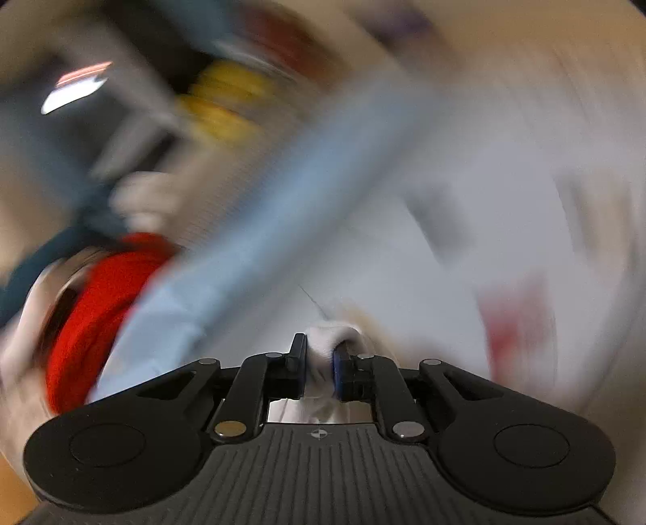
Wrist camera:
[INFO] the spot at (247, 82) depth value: 98.6 cm
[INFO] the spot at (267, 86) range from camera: 102.6 cm
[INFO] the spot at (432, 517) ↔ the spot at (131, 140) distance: 202.7 cm
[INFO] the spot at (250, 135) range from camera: 100.5 cm
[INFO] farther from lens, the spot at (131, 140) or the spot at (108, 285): the spot at (131, 140)
